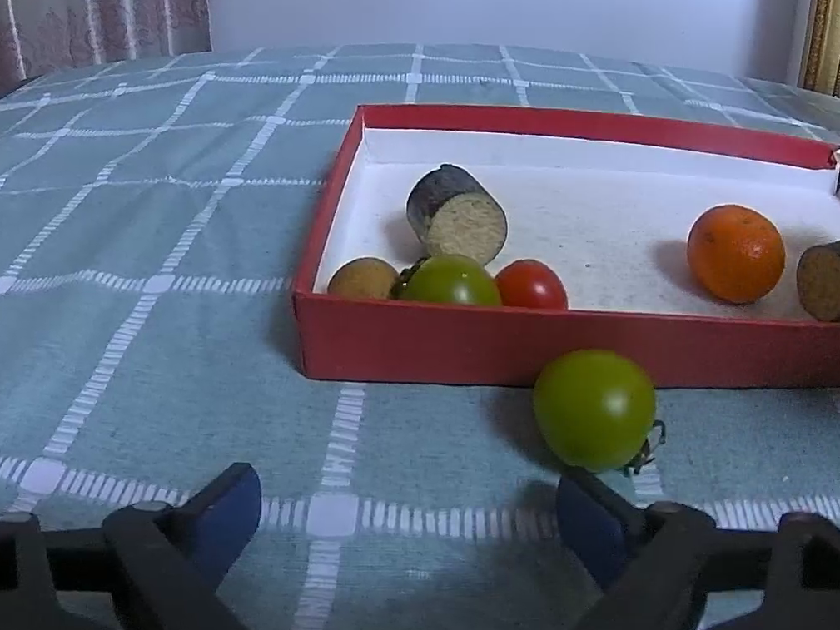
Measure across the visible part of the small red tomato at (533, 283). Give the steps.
Actual size ≈ 2.3 cm
Edge pixels: (495, 281), (562, 285)
Size in pixels = √((562 - 495)² + (285 - 281)²) = 67 px
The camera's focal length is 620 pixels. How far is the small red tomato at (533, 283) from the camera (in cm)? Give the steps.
Depth = focal length · actual size / size in pixels = 620 · 2.3 / 67 = 21.3 cm
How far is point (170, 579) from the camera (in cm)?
7.5
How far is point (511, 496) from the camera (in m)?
0.161
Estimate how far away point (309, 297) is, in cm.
17.9
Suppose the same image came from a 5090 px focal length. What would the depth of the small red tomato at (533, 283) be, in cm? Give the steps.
Depth = focal length · actual size / size in pixels = 5090 · 2.3 / 67 = 174.7 cm
